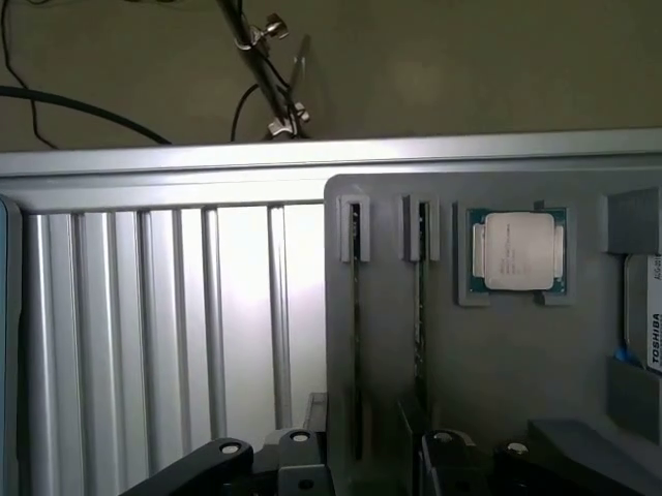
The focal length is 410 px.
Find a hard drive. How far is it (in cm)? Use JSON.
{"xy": [645, 310], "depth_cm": 20.9}
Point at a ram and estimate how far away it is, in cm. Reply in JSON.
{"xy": [355, 310], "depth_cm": 23.1}
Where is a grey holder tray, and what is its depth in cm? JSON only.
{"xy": [498, 382], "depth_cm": 23.4}
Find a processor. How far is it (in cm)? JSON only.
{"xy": [514, 253], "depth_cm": 21.9}
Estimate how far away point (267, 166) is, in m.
0.243
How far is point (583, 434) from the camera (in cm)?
21.8
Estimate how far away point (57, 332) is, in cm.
24.5
